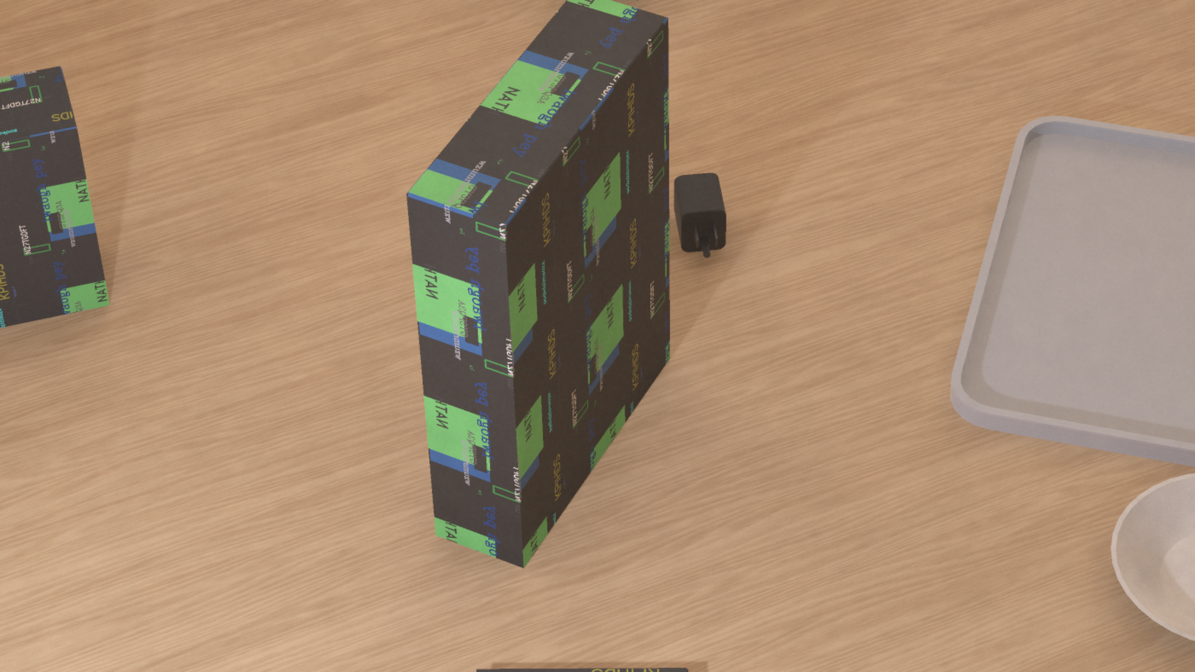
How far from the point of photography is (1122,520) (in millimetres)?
1822

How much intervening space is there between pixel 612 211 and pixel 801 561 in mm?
245

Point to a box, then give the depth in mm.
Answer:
[544, 275], 1713 mm

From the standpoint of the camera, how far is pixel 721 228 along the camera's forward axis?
202.0 centimetres

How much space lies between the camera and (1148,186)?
2066 millimetres

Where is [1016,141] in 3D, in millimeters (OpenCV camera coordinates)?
(288, -134, 2086)

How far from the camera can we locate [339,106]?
2149 mm

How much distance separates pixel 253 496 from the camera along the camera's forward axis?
1.88 metres

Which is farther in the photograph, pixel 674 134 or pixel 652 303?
pixel 674 134

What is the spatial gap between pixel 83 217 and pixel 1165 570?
71.8cm

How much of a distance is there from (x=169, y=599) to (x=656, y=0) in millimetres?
648

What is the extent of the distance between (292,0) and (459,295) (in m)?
0.61

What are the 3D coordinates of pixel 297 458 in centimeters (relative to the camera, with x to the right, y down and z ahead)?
(-18.9, 7.7, 190.4)

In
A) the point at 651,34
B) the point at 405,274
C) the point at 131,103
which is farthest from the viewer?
the point at 131,103

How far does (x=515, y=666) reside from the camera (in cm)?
178.0

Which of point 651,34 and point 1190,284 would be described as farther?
point 1190,284

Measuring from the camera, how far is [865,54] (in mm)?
2179

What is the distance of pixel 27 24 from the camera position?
2.22 meters
